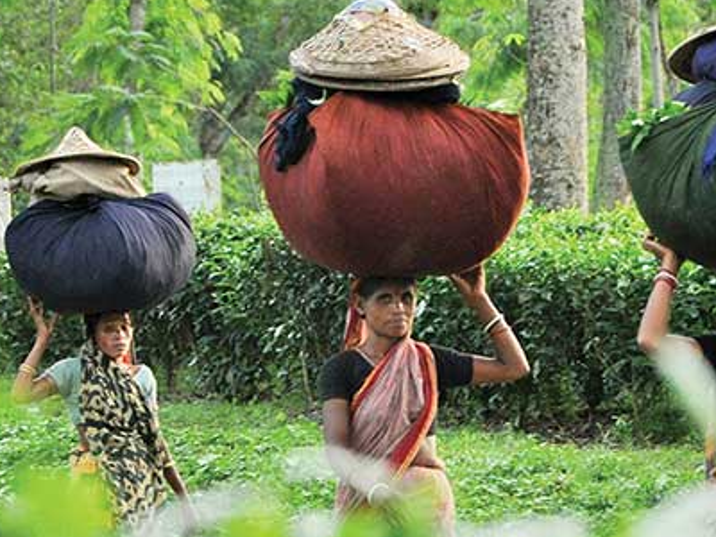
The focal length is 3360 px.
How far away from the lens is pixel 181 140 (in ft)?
162

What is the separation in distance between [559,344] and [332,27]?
10.8 m

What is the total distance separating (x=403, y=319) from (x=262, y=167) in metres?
0.60

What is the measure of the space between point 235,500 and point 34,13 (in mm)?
65597

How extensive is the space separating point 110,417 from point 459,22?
27.9 m

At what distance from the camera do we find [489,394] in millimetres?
20401

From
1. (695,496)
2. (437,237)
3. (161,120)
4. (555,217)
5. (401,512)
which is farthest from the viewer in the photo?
(161,120)

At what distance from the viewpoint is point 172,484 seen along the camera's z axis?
11.9 metres

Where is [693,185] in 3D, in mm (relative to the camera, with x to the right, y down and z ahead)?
(825, -205, 8237)

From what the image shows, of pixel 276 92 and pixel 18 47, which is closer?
pixel 276 92

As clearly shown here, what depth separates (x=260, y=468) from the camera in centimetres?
1700

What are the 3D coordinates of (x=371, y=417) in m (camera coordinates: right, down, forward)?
(0.04, 0.40, 9.00)

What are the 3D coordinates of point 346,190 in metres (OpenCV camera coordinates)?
(-0.03, -0.20, 8.64)

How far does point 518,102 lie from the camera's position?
45.4 m

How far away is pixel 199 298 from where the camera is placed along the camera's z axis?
80.1ft

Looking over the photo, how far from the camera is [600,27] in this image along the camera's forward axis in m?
37.8

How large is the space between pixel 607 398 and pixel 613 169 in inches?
555

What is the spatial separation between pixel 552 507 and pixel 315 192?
6448 millimetres

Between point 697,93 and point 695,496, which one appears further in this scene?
point 697,93

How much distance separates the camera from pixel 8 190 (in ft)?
40.5

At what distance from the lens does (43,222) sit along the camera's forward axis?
11521 mm

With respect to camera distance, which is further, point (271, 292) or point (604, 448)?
point (271, 292)

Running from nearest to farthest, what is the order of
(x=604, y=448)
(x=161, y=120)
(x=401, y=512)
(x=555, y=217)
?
(x=401, y=512) < (x=604, y=448) < (x=555, y=217) < (x=161, y=120)
